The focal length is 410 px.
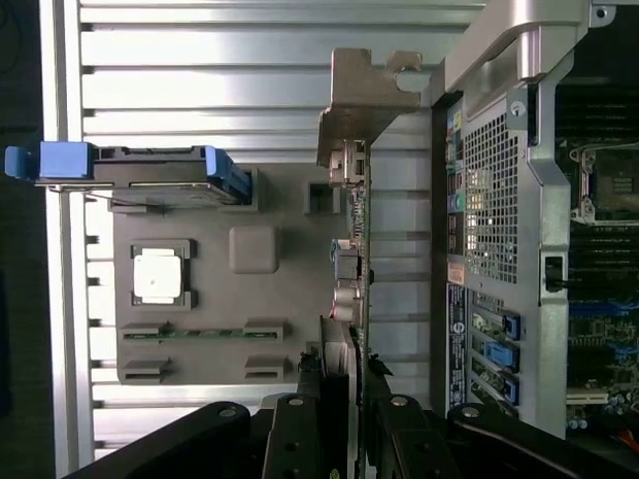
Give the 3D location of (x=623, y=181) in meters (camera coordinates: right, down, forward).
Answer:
(0.282, -0.054, 0.372)

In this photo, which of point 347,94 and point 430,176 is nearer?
point 347,94

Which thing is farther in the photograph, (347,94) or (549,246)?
(549,246)

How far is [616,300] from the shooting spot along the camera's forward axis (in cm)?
37.4

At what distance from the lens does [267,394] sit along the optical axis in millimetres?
390

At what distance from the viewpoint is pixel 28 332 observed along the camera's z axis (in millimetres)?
1308

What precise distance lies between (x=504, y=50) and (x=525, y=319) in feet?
0.55

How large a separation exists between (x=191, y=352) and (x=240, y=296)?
0.232ft

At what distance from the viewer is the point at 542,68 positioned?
0.737 feet

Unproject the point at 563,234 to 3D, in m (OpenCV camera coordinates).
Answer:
(0.135, -0.003, 0.222)

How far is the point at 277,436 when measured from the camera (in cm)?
8.9

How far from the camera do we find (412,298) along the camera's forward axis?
39.1cm

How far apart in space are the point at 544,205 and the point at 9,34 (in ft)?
5.50

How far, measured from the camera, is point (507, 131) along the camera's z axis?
0.857ft

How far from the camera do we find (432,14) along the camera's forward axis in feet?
1.27

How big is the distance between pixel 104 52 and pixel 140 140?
0.296 feet

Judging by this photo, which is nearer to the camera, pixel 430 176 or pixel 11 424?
pixel 430 176
